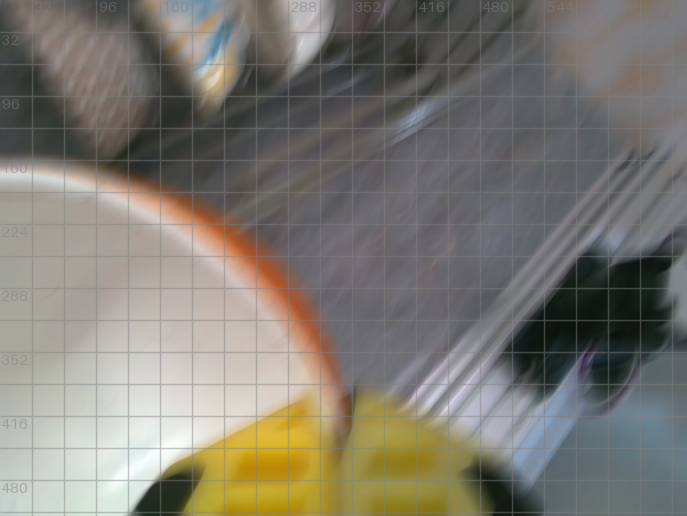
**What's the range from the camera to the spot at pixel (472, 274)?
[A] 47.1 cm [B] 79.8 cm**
[A]

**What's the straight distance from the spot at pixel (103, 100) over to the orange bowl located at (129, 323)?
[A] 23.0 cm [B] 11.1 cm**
[A]

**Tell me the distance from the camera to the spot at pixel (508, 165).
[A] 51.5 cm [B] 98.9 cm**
[A]

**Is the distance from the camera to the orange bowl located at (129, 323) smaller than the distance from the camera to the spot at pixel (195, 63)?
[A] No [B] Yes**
[B]

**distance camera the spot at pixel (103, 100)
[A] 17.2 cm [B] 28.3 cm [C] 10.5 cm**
[B]

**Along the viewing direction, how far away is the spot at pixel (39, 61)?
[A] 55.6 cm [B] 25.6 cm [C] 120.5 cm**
[B]

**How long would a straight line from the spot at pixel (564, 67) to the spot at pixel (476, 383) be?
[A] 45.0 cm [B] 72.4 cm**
[A]

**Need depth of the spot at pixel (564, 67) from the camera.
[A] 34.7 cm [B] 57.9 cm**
[B]

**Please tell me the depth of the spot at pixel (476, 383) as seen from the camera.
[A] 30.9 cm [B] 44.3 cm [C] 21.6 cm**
[B]

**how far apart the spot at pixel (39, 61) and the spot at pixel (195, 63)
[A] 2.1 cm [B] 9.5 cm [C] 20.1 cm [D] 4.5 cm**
[B]

